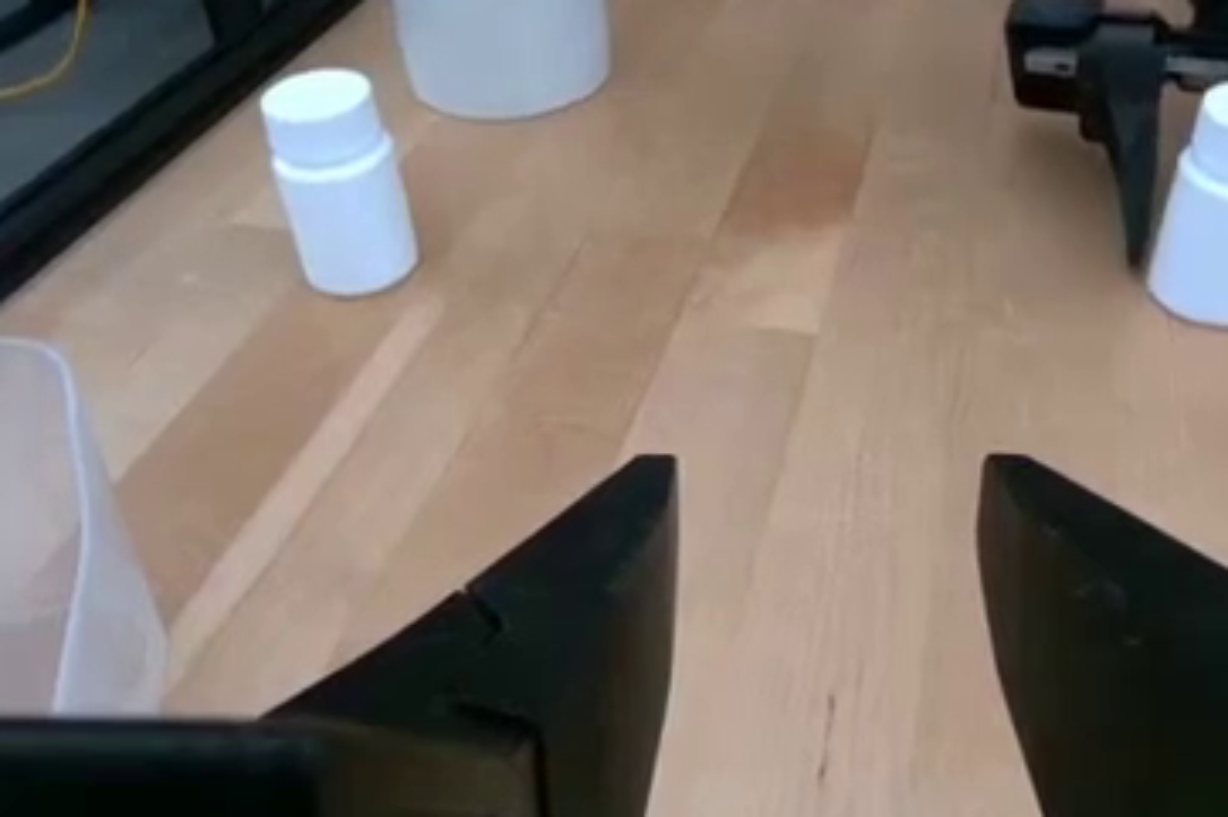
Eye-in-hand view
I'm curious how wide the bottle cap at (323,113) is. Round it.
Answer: roughly 0.03 metres
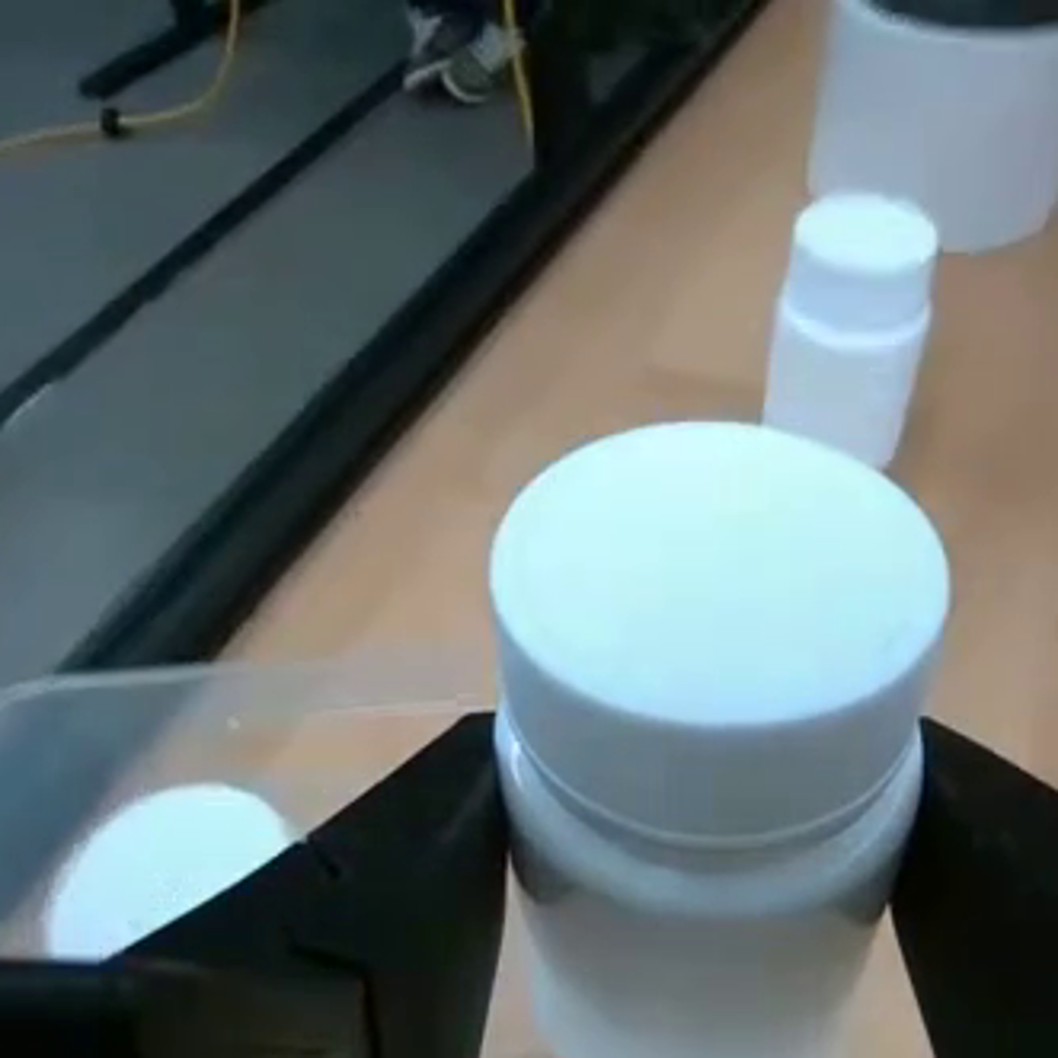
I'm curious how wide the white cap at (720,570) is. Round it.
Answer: roughly 0.03 metres
